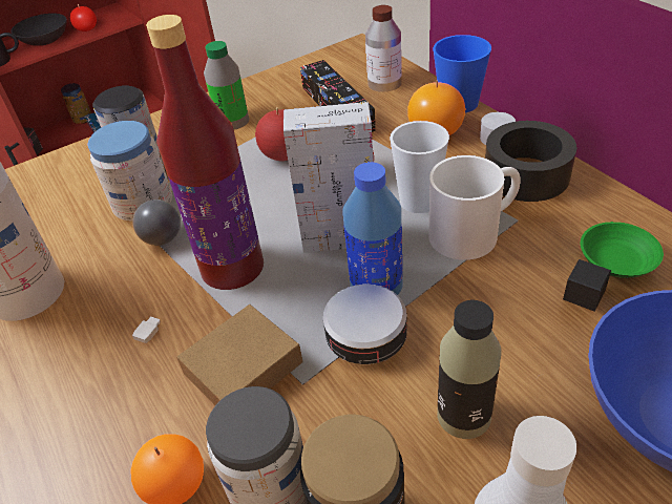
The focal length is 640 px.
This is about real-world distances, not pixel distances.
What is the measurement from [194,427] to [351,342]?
170mm

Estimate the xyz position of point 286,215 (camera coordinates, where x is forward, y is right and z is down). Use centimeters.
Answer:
(82.1, -6.4, -4.6)

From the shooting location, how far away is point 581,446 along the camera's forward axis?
22.19 inches

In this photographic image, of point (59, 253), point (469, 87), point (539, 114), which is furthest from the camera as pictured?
point (539, 114)

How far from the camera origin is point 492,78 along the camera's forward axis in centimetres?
118.6

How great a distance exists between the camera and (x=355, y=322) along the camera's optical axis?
63.9 centimetres

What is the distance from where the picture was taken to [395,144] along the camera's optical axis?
2.530ft

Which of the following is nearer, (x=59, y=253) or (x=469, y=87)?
(x=59, y=253)

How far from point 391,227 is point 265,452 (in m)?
0.26

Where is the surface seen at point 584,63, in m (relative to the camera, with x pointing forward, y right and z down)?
(0.994, 0.384, -0.292)

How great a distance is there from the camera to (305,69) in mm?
1013

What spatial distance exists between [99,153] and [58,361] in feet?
0.82

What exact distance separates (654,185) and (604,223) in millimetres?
315

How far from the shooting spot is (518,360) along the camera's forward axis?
634 mm

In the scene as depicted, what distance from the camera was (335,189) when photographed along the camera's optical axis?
0.70 metres

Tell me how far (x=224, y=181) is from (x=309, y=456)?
0.30 meters

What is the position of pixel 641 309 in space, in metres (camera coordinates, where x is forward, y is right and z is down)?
(0.598, 0.284, 0.053)

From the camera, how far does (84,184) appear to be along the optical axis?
912mm

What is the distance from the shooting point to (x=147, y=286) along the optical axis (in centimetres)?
75.3

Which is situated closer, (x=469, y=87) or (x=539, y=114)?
(x=469, y=87)

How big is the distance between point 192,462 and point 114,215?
426 mm

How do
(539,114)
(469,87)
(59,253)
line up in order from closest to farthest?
(59,253), (469,87), (539,114)
